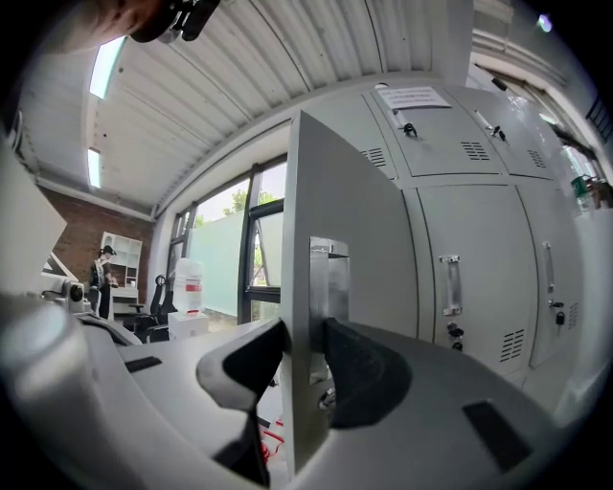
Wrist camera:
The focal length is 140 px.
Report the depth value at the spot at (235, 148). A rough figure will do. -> About 1.48 metres
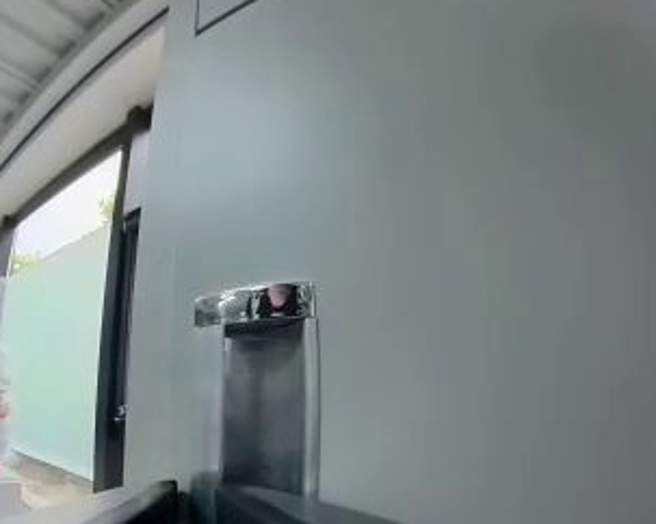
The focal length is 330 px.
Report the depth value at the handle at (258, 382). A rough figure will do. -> About 0.10 metres
